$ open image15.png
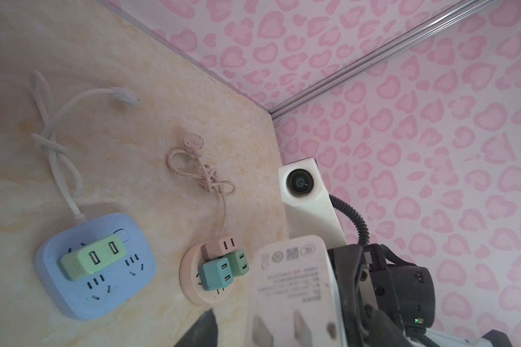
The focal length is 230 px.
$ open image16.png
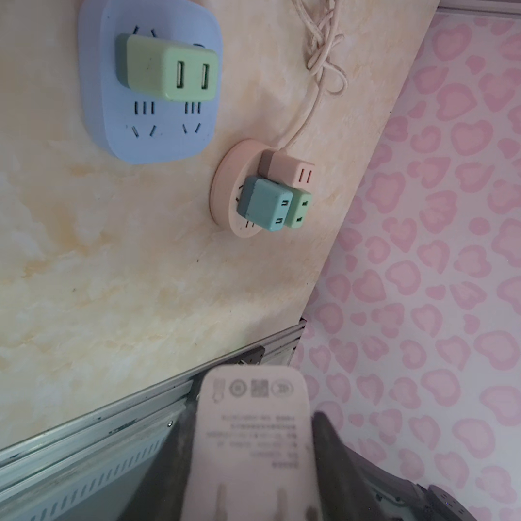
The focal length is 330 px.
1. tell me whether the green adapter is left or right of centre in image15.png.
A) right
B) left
B
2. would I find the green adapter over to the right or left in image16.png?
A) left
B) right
A
